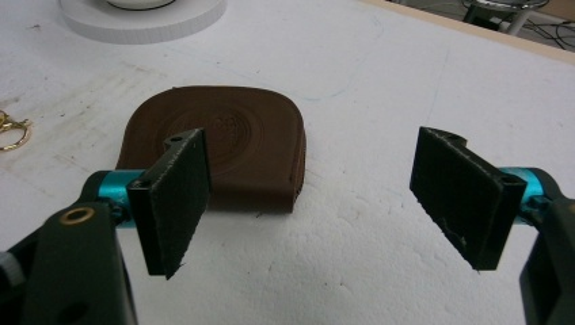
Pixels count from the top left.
the brown zip pouch seen at (x=216, y=145) vs the spot at (x=27, y=117) closest: the brown zip pouch seen at (x=216, y=145)
the spot at (x=61, y=220) vs the spot at (x=117, y=60) closest: the spot at (x=61, y=220)
the spot at (x=14, y=169) vs the spot at (x=53, y=68) closest: the spot at (x=14, y=169)
the spot at (x=41, y=297) vs the spot at (x=240, y=171) closest: the spot at (x=41, y=297)
estimated 3D distance, the spot at (x=14, y=169) to the brown zip pouch seen at (x=216, y=145): 12.9 cm
measured distance the spot at (x=27, y=117) to the spot at (x=41, y=297): 22.4 cm
